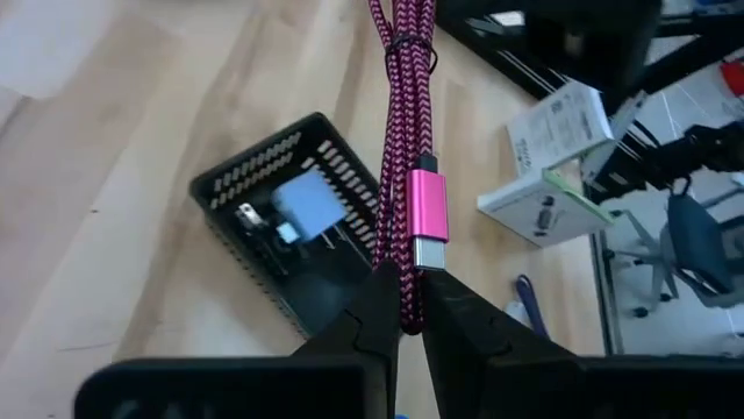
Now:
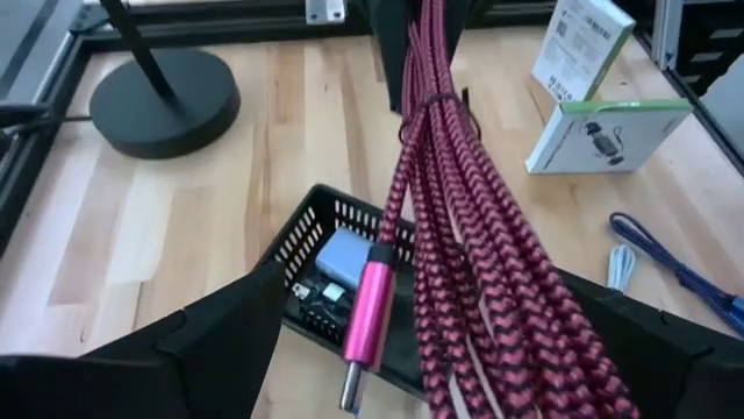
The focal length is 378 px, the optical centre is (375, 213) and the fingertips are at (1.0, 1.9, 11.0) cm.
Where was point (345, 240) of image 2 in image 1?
[315, 185]
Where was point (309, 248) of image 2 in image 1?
[263, 175]
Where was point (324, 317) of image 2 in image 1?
[266, 251]
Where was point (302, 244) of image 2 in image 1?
[261, 168]
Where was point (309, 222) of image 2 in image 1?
[285, 149]
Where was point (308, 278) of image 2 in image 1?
[254, 204]
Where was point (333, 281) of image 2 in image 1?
[288, 221]
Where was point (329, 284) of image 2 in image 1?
[285, 223]
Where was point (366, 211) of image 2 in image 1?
[355, 168]
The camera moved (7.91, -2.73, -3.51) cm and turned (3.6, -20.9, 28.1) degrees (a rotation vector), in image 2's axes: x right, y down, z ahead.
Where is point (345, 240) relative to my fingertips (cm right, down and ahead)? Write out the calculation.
In image 1: (315, 185)
Lens distortion: small
Corrected for the turn = (315, 185) rotated by (-3.6, 20.9, -28.1) degrees = (449, 206)
Parallax in x = 449 - 345 = 104 px
Pixels from centre = 449 - 375 = 74 px
Depth = (focal length × move right - pixels from centre × move ahead) / parallax = (378 × 7.91 - 74 × (-3.51)) / 104 = (2989.98 - (-259.74)) / 104 = 3249.72 / 104 = 31.2 cm
Right of the camera = (x - centre x) × depth / focal length = (345 - 375) × 31.2 / 378 = -2.5 cm
Down from the camera = (y - centre y) × depth / focal length = (240 - 213) × 31.2 / 378 = 2.2 cm
Offset = (right, down, depth) - fingertips = (-2.5, 2.2, 31.2) - (1.0, 1.9, 11.0) = (-3.5, 0.3, 20.2) cm
Between the fingers? no
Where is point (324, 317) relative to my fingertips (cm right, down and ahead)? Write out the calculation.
In image 1: (266, 251)
Lens distortion: small
Corrected for the turn = (266, 251) rotated by (-3.6, 20.9, -28.1) degrees = (437, 286)
Parallax in x = 437 - 324 = 113 px
Pixels from centre = 437 - 375 = 62 px
Depth = (focal length × move right - pixels from centre × move ahead) / parallax = (378 × 7.91 - 62 × (-3.51)) / 113 = (2989.98 - (-217.62)) / 113 = 3207.6 / 113 = 28.4 cm
Right of the camera = (x - centre x) × depth / focal length = (324 - 375) × 28.4 / 378 = -3.8 cm
Down from the camera = (y - centre y) × depth / focal length = (317 - 213) × 28.4 / 378 = 7.8 cm
Offset = (right, down, depth) - fingertips = (-3.8, 7.8, 28.4) - (1.0, 1.9, 11.0) = (-4.8, 5.9, 17.4) cm
Between the fingers? no
